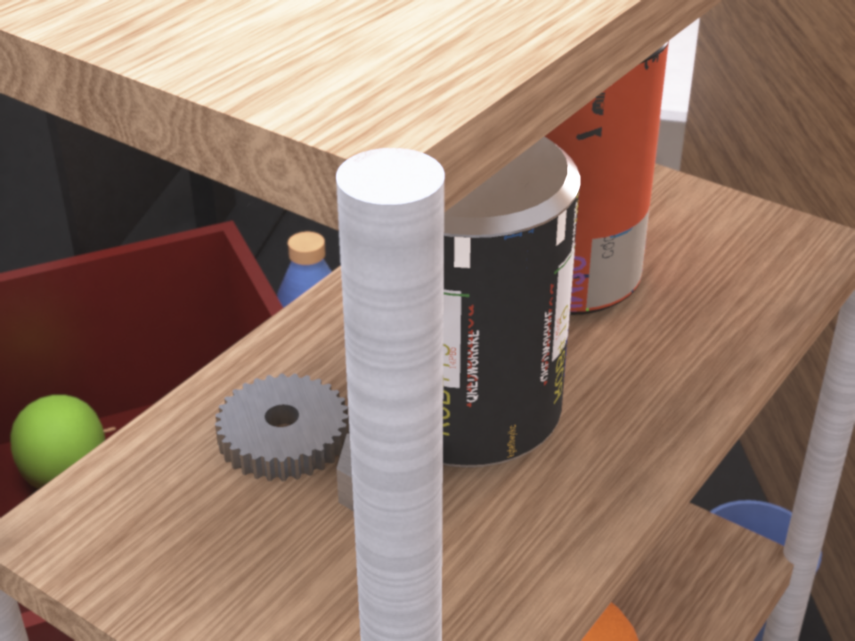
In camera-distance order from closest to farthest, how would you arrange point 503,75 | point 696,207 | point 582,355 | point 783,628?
point 503,75, point 582,355, point 696,207, point 783,628

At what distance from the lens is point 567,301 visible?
1.520ft

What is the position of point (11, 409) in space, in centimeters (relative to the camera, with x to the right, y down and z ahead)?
(-36.1, 7.8, 113.3)

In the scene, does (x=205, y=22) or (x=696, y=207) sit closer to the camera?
(x=205, y=22)

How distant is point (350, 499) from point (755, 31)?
126.0 centimetres

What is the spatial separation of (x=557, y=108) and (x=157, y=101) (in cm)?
8.5

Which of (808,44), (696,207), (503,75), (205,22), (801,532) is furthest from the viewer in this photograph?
(808,44)

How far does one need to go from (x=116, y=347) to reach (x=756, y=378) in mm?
736

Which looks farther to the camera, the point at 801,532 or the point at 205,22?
the point at 801,532

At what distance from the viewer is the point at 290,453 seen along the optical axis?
1.564ft

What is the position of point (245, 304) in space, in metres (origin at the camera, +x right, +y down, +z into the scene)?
(-0.155, -0.013, 1.108)

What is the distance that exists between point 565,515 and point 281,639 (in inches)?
4.37

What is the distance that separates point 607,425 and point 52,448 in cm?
66.4

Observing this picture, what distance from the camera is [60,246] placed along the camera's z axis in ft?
4.605

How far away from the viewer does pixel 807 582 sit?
73.8 centimetres

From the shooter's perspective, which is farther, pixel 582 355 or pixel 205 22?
pixel 582 355

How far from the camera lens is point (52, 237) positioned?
141.7 cm

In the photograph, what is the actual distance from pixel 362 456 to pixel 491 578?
0.605 ft

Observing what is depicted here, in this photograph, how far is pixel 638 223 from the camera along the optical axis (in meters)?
0.541

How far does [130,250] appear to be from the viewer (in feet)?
3.588

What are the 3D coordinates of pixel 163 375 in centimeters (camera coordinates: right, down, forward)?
(-23.8, 4.9, 117.8)

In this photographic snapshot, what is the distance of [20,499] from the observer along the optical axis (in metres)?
1.095

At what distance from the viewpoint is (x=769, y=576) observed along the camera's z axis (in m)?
0.723
